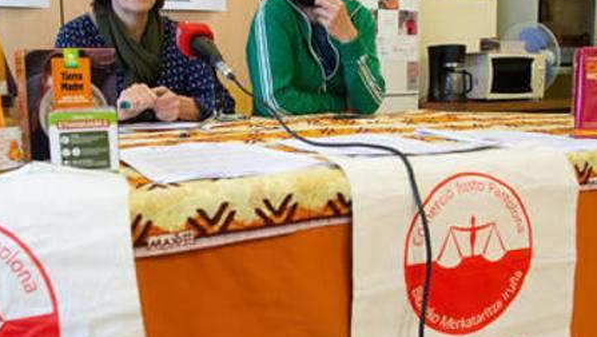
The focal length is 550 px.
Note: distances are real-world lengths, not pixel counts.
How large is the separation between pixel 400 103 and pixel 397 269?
241 centimetres

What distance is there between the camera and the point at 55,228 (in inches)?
18.0

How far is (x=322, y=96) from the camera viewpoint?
1748mm

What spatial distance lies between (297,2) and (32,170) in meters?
1.47

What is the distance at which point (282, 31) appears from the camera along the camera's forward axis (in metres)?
1.76

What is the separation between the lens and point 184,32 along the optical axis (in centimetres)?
114

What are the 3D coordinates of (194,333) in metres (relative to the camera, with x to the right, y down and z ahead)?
(-0.11, 0.17, 0.56)

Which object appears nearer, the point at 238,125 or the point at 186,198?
the point at 186,198

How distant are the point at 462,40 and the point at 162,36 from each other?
2.15m

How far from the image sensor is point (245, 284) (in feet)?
1.91

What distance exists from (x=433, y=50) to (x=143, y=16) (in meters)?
1.81

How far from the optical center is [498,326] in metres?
0.73

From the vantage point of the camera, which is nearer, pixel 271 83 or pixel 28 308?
pixel 28 308

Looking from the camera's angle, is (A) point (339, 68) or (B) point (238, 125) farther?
(A) point (339, 68)

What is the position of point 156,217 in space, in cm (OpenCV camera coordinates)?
(-14, 5, 52)

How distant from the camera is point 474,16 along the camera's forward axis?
3.38 meters

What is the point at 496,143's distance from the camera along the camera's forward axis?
83 centimetres

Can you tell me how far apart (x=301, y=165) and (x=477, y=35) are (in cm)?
307

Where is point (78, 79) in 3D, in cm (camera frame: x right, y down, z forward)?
(-25, -10, 60)

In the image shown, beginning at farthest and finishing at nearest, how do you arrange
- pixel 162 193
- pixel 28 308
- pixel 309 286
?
1. pixel 309 286
2. pixel 162 193
3. pixel 28 308

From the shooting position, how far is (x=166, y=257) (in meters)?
0.53

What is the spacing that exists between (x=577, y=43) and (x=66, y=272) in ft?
12.5

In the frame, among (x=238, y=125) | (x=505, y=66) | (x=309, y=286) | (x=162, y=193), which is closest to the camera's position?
(x=162, y=193)
